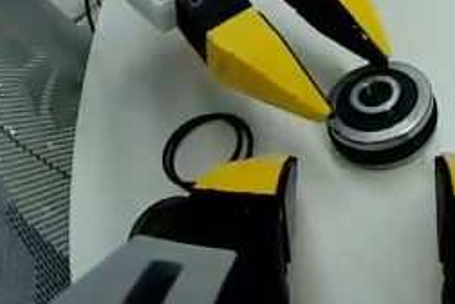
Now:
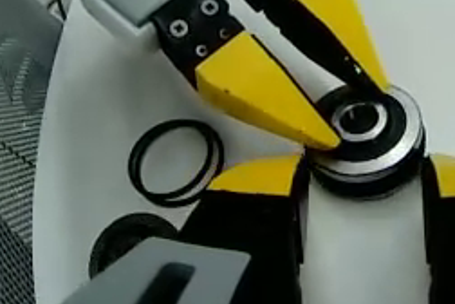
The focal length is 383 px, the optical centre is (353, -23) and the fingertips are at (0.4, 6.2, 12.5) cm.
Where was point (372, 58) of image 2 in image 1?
[378, 27]
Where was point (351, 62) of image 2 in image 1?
[358, 30]
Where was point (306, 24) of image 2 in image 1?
out of view
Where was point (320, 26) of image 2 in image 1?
out of view
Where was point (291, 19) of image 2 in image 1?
out of view
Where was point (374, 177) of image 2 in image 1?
[388, 145]
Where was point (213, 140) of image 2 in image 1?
[243, 130]
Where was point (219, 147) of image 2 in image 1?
[248, 137]
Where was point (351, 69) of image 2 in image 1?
[358, 37]
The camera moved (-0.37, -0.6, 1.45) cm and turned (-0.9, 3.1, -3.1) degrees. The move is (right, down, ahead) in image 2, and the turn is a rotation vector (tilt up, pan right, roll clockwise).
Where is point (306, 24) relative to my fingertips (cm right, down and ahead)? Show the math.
Match in image 1: out of view, so can't triangulate
Depth ≈ 14.0 cm
Right of the camera = (x - centre x) * depth / focal length = (306 - 353) * 14.0 / 383 = -1.7 cm
Down from the camera = (y - centre y) * depth / focal length = (24 - (-23)) * 14.0 / 383 = 1.7 cm
Offset = (right, down, depth) - fingertips = (-1.7, 1.7, 14.0) - (0.4, 6.2, 12.5) = (-2.1, -4.5, 1.5) cm
Between the fingers? no
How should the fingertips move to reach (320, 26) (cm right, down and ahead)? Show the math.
Match in image 1: out of view, so can't triangulate
Depth ≈ 13.7 cm
Right of the camera = (x - centre x) * depth / focal length = (320 - 353) * 13.7 / 383 = -1.2 cm
Down from the camera = (y - centre y) * depth / focal length = (26 - (-23)) * 13.7 / 383 = 1.8 cm
Offset = (right, down, depth) - fingertips = (-1.2, 1.8, 13.7) - (0.4, 6.2, 12.5) = (-1.6, -4.4, 1.2) cm
Between the fingers? no
